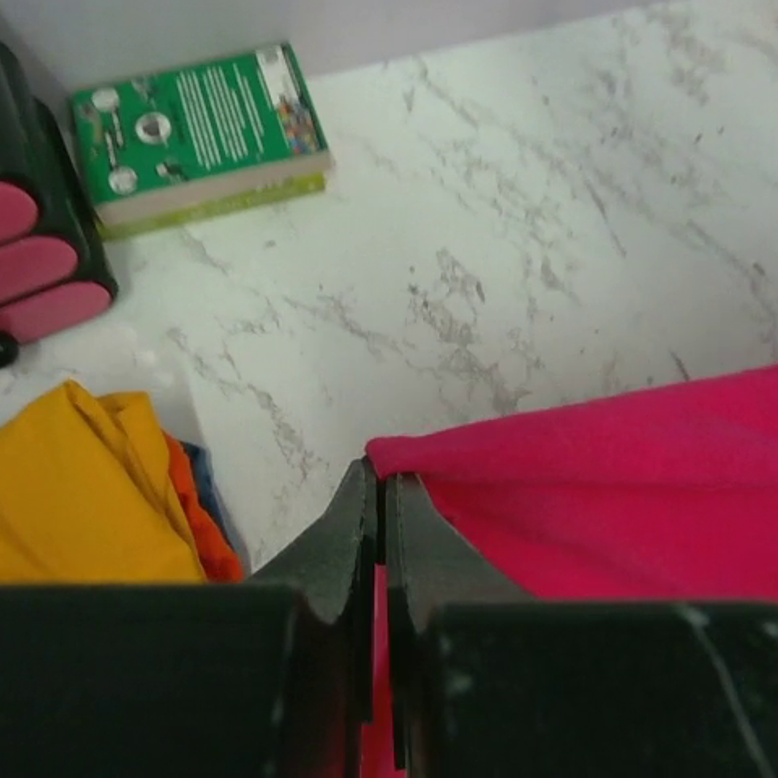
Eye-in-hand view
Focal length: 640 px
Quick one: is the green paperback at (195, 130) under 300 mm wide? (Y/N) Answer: Y
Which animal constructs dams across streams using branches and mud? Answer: The beaver constructs dams across streams using branches and mud.
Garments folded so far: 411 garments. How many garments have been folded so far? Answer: A total of 411 garments have been folded so far.
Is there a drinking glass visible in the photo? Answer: No, there is no drinking glass visible in the photo.
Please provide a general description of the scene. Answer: A dark gripper is holding a bright pink cloth above a white surface with grey marbled veining. To the left lies a pile of yellow, orange and blue fabric, and beyond it are a dark object with rounded pink panels and a green book resting on a yellow-green one.
